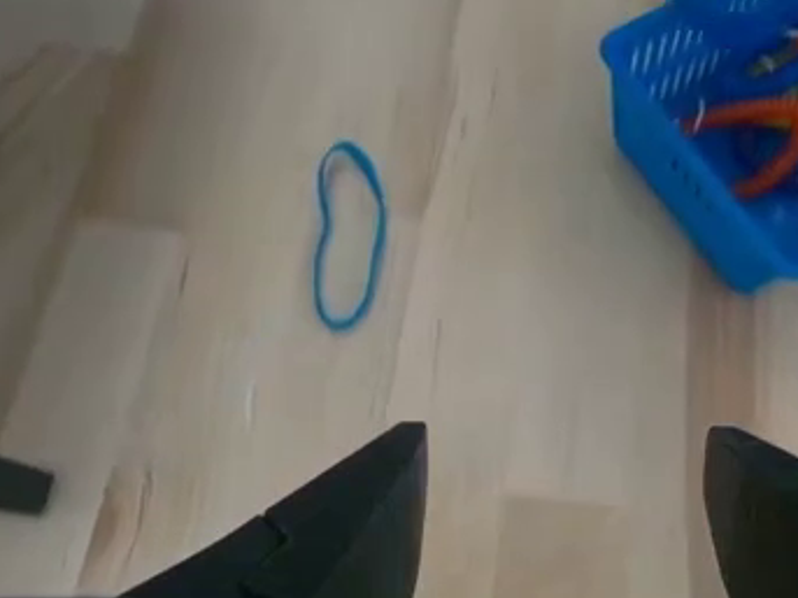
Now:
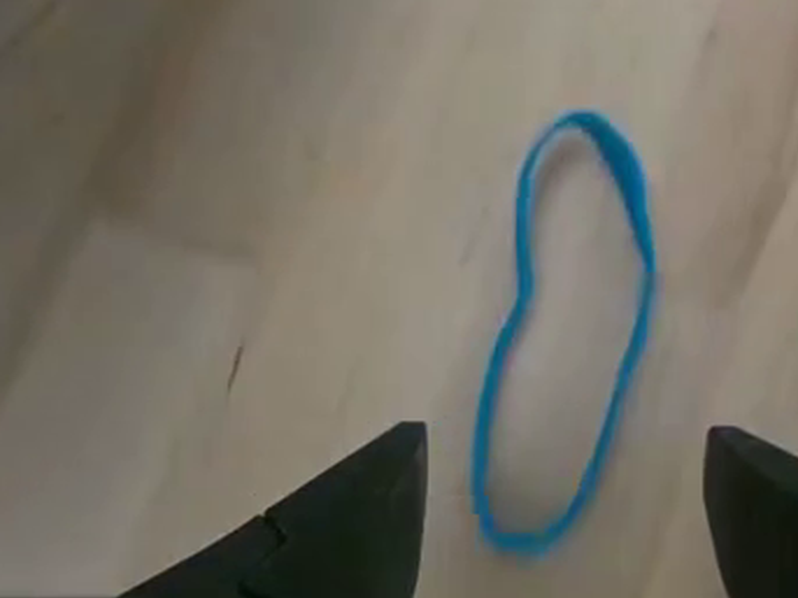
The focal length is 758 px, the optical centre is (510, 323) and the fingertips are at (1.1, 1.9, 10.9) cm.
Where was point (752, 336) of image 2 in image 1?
[430, 229]
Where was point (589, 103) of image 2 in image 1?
[346, 137]
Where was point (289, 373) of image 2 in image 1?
[212, 277]
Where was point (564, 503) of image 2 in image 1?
[356, 304]
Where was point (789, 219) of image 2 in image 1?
[441, 182]
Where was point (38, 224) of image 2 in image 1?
[43, 224]
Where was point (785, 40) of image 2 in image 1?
[430, 105]
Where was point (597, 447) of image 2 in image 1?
[368, 283]
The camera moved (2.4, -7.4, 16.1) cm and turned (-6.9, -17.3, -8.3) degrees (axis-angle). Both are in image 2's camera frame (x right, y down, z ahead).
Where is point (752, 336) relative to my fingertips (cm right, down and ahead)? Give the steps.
Same point in image 1: (430, 229)
Lens distortion: small
Corrected for the turn = (430, 229) rotated by (6.9, 17.3, 8.3) degrees = (684, 138)
Parallax in y = 138 - 336 = -198 px
Pixels from centre = 138 - 323 = -185 px
Depth = (focal length * move down - pixels from centre * move ahead) / parallax = (758 * (-7.4) - (-185) * 16.1) / (-198) = (-5609.2 - (-2978.5)) / (-198) = -2630.7 / (-198) = 13.3 cm
Right of the camera = (x - centre x) * depth / focal length = (752 - 510) * 13.3 / 758 = 4.2 cm
Down from the camera = (y - centre y) * depth / focal length = (336 - 323) * 13.3 / 758 = 0.2 cm
From the fingertips = (right, down, depth) - fingertips = (4.2, 0.2, 13.3) - (1.1, 1.9, 10.9) = (3.1, -1.7, 2.4) cm
Between the fingers? no
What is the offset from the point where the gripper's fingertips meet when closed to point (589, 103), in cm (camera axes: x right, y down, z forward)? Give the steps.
Same point in image 1: (346, 137)
Lens distortion: small
Corrected for the turn = (346, 137) rotated by (6.9, 17.3, 8.3) degrees = (611, 34)
Parallax in y = 34 - 103 = -69 px
Pixels from centre = 34 - 323 = -289 px
Depth = (focal length * move down - pixels from centre * move ahead) / parallax = (758 * (-7.4) - (-289) * 16.1) / (-69) = (-5609.2 - (-4652.9)) / (-69) = -956.3 / (-69) = 13.9 cm
Right of the camera = (x - centre x) * depth / focal length = (589 - 510) * 13.9 / 758 = 1.4 cm
Down from the camera = (y - centre y) * depth / focal length = (103 - 323) * 13.9 / 758 = -4.0 cm
From the fingertips = (right, down, depth) - fingertips = (1.4, -4.0, 13.9) - (1.1, 1.9, 10.9) = (0.3, -5.9, 3.0) cm
Between the fingers? no
